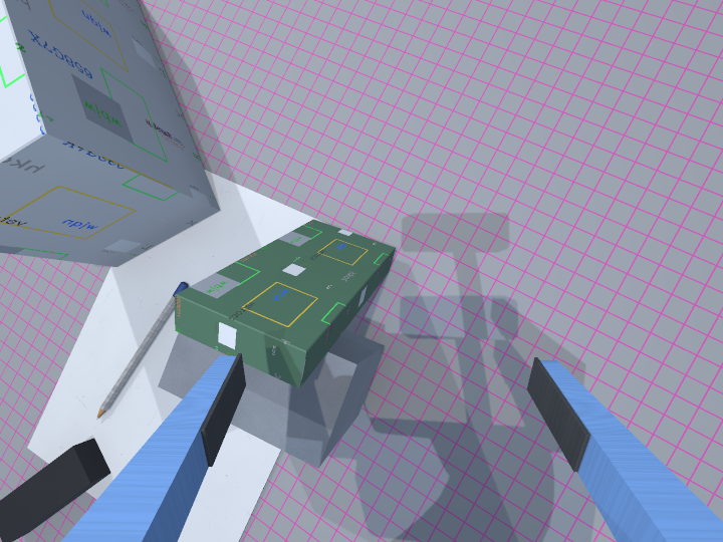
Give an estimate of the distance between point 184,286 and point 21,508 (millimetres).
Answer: 233 millimetres.
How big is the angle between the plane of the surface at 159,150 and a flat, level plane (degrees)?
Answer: 90 degrees.
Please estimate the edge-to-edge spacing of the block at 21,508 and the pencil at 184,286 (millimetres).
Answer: 17 millimetres.
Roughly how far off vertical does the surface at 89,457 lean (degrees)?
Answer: 0 degrees.
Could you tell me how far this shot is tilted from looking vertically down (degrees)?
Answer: 13 degrees.
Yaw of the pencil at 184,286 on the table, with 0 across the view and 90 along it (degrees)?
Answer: 55 degrees.
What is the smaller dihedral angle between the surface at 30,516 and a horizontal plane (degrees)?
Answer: 0 degrees.
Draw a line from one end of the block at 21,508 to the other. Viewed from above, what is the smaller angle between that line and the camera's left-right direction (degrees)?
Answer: 35 degrees.
